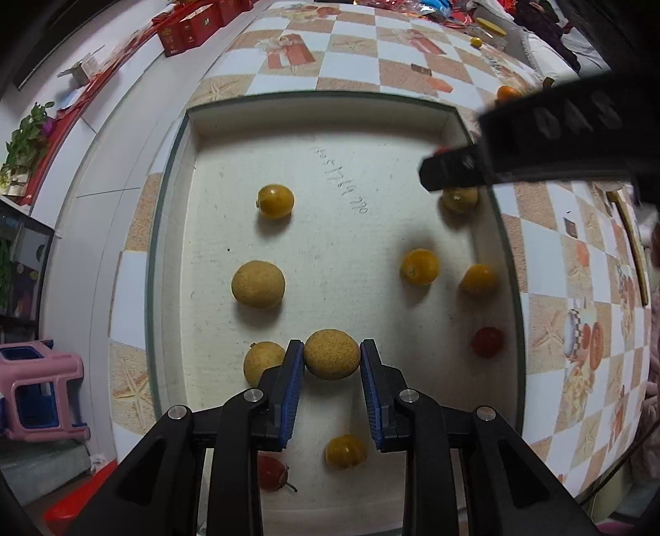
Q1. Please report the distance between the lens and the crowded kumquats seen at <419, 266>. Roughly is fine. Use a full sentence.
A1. The range from the camera to the crowded kumquats seen at <419, 266> is 14 centimeters.

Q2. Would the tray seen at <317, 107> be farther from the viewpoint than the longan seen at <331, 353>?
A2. yes

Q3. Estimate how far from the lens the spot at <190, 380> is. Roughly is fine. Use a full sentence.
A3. In camera coordinates, the spot at <190, 380> has a depth of 13 centimeters.

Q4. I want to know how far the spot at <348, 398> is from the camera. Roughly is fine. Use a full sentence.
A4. The range from the camera to the spot at <348, 398> is 13 centimeters.

